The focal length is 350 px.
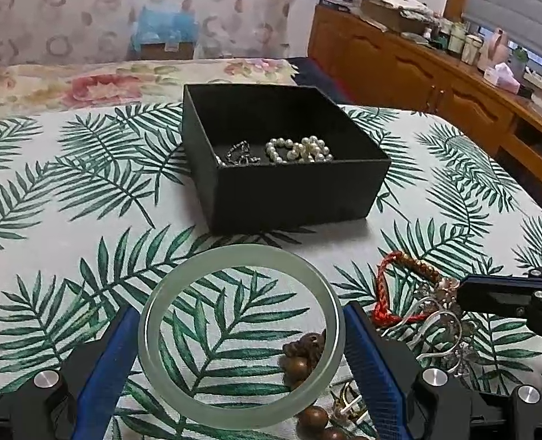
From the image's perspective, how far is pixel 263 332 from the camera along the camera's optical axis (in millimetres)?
186

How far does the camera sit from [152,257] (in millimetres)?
210

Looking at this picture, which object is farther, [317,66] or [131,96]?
[317,66]

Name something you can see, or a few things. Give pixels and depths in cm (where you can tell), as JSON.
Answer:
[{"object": "pale green jade bangle", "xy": [185, 287]}, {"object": "black open box", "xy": [288, 158]}, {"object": "wooden sideboard", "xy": [442, 87], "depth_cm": 137.3}]

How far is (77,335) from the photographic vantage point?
159 mm

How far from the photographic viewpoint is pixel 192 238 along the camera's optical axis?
0.228 m

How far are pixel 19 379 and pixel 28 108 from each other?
1.039m

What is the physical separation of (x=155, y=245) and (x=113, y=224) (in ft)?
0.117

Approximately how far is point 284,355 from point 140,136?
0.239 m

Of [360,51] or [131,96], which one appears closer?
[131,96]

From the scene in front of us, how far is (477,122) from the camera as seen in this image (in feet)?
4.075

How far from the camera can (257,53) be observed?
209.4 centimetres

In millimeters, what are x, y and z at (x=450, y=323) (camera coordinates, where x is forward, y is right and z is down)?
(189, 111, 63)

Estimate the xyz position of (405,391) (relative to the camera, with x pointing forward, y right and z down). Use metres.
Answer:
(0.074, 0.033, 0.041)

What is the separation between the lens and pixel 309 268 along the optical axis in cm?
12.9

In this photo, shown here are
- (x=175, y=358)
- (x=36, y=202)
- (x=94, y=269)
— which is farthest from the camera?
(x=36, y=202)

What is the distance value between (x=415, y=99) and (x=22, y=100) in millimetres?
1647

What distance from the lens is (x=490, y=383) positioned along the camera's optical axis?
0.587 feet
